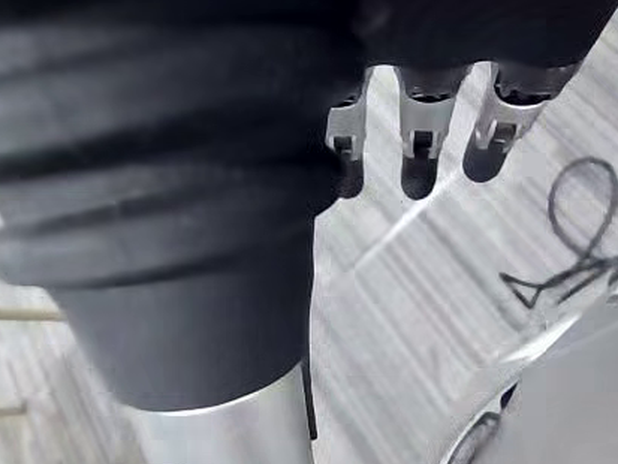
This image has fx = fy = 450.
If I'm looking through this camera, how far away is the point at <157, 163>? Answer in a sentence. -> I'd estimate 51 mm.
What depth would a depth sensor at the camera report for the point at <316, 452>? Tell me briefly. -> Estimated at 668 mm.
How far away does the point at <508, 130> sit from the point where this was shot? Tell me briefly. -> 147 mm from the camera.
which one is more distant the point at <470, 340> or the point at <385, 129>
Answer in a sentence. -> That would be the point at <385, 129>.
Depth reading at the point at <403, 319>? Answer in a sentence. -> The camera is 653 mm from the point at <403, 319>.
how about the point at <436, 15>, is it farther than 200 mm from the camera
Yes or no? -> No
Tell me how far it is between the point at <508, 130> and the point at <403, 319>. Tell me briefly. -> Around 537 mm.
